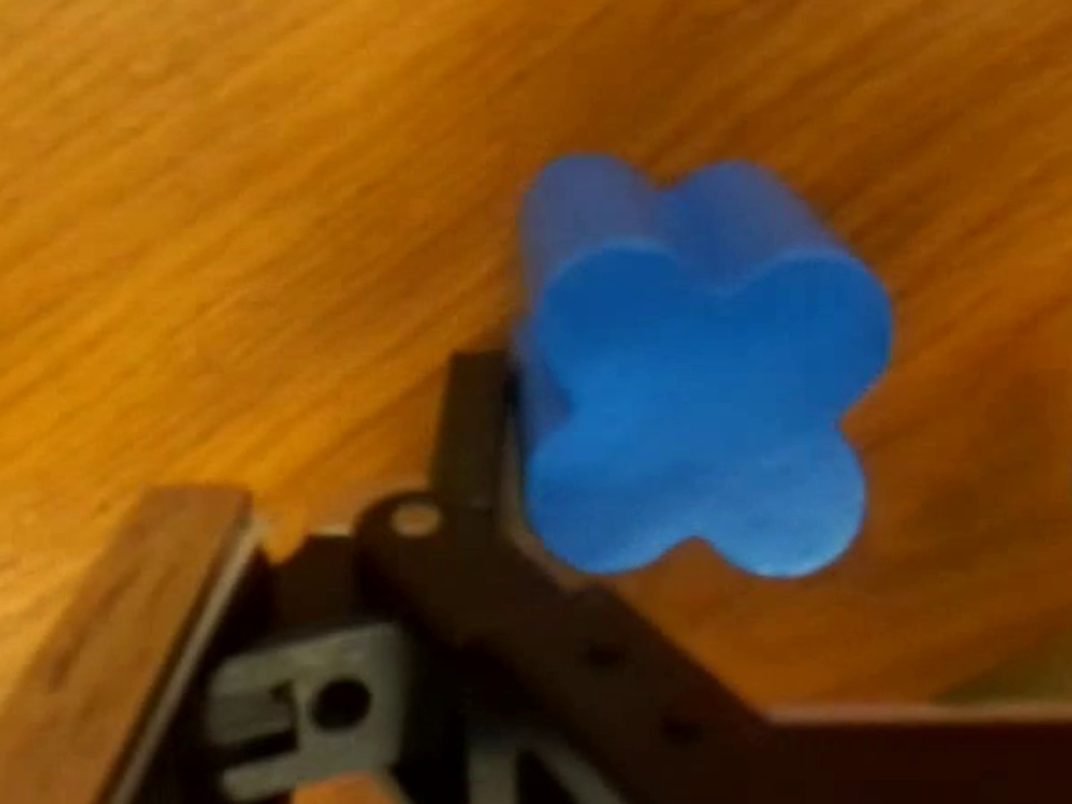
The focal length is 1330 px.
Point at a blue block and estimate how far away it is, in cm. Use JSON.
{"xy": [702, 402], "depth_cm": 14.0}
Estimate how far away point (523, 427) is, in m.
0.145
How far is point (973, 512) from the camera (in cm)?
18.7
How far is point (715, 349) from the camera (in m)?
0.139
